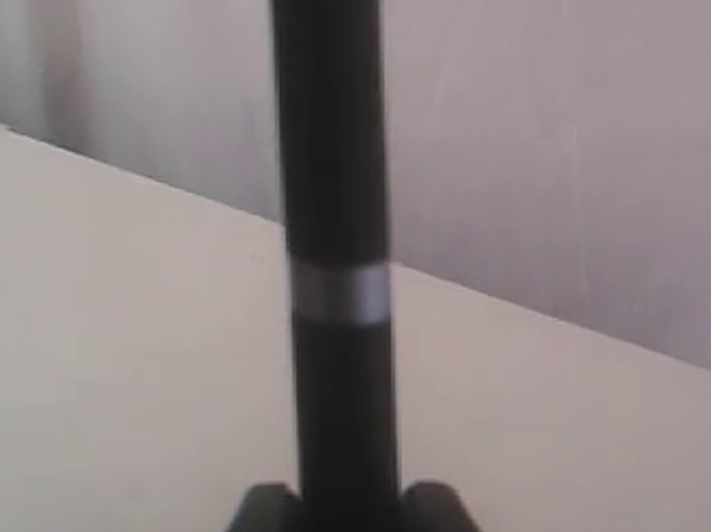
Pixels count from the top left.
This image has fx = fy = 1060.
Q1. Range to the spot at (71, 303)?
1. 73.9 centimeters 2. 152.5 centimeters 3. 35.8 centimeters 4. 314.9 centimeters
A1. 1

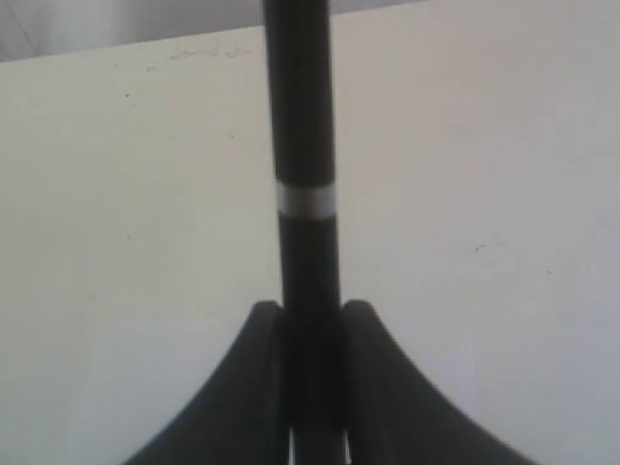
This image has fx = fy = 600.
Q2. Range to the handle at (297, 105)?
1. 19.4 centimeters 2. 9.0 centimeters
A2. 2

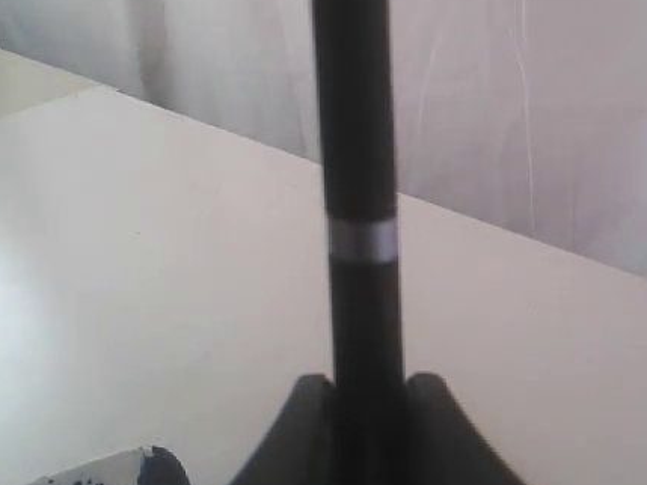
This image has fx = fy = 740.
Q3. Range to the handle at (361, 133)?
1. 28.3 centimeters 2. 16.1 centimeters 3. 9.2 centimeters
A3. 3

